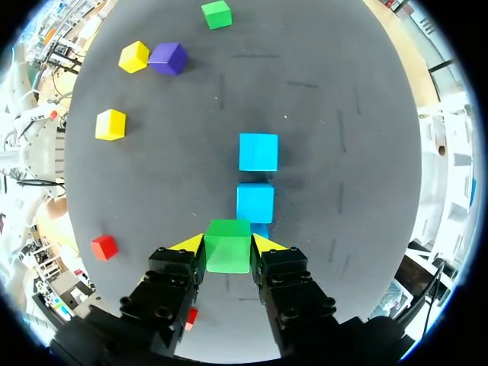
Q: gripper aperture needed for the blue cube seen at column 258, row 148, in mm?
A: 30 mm
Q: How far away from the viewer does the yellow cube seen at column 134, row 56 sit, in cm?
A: 12.5 cm
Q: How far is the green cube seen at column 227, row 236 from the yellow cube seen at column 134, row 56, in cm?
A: 21.9 cm
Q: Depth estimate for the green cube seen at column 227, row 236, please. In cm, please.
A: 9.0 cm
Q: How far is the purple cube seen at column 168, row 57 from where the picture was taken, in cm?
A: 12.1 cm
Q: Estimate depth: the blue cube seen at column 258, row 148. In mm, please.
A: 124 mm
